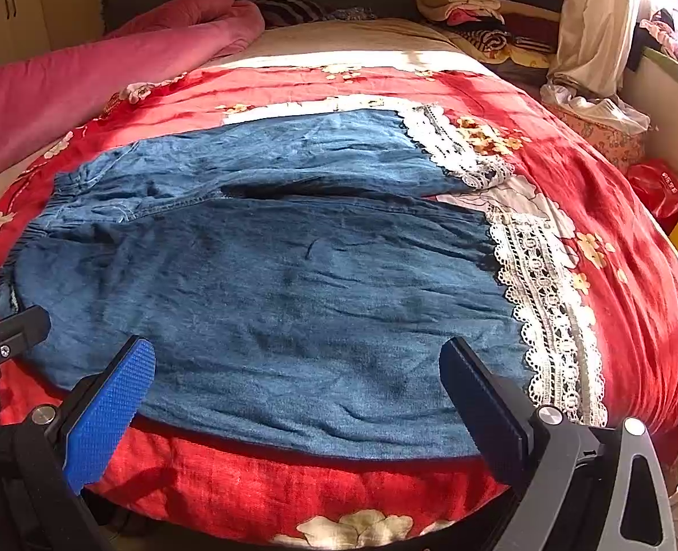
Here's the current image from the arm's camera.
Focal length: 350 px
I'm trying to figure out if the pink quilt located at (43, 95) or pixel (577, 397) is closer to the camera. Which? pixel (577, 397)
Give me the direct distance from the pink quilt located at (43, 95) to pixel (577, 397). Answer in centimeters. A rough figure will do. 91
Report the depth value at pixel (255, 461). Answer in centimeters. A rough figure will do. 18
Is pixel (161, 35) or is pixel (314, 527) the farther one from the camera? pixel (161, 35)
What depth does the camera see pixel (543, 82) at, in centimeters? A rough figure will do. 133
